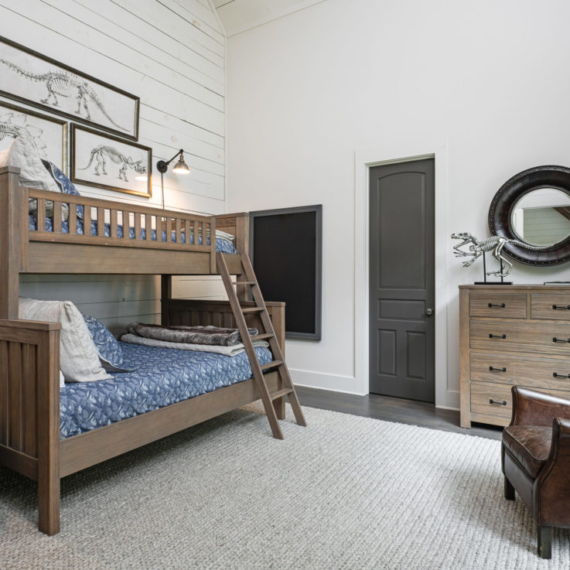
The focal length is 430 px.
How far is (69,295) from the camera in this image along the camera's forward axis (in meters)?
3.23

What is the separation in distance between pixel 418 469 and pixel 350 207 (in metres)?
2.34

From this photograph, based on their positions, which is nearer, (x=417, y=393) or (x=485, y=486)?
(x=485, y=486)

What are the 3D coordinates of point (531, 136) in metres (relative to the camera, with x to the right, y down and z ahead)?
(1.79, -1.08, 3.14)

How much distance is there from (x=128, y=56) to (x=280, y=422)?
3.21 meters

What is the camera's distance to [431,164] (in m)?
3.59

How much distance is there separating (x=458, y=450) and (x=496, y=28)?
3.08 metres

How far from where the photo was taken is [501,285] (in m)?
2.81

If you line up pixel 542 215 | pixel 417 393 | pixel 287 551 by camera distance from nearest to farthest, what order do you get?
1. pixel 287 551
2. pixel 542 215
3. pixel 417 393

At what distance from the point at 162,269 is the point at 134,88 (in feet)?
6.47

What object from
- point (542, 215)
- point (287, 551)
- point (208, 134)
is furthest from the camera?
point (208, 134)

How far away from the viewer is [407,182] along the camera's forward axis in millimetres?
3723

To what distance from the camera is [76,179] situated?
3180 millimetres

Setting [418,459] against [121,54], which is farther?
[121,54]

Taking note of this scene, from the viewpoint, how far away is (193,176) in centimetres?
427

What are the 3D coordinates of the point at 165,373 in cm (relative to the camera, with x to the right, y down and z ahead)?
(-63, 47, 226)

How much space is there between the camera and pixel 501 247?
10.1 ft

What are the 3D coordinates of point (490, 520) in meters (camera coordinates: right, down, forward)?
(0.85, 0.98, 1.79)

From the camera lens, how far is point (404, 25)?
3670 mm

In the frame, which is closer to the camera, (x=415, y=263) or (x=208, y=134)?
(x=415, y=263)

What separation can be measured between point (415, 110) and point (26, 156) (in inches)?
116

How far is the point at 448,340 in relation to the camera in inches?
135

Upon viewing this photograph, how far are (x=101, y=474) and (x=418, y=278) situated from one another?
2.73 m
